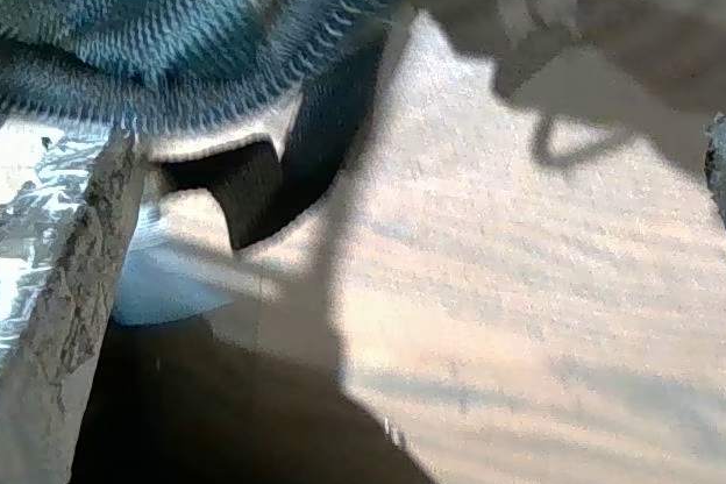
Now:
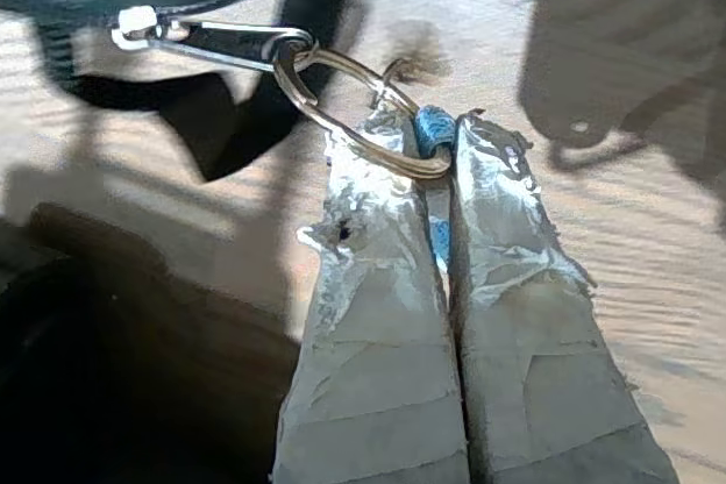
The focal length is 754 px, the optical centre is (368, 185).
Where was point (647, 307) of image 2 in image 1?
[717, 349]
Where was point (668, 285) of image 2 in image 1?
out of view
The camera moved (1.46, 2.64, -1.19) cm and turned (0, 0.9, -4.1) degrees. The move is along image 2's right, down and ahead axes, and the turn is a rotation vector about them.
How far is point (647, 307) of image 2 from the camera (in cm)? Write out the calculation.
Match in image 1: (717, 349)
Lens distortion: small
With the camera's turn undone = (717, 349) rotated by (0, -0.9, 4.1) degrees = (690, 372)
Shift in y = 372 - 307 = 65 px
Pixels from centre = 372 - 185 = 187 px
Depth = (focal length * move down - pixels from centre * move ahead) / shift = (754 * 2.64 - 187 * (-1.19)) / 65 = (1990.56 - (-222.53)) / 65 = 2213.09 / 65 = 34.0 cm
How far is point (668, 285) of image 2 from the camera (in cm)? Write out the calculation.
Match in image 1: out of view, so can't triangulate
Depth by eye ~ 32.9 cm
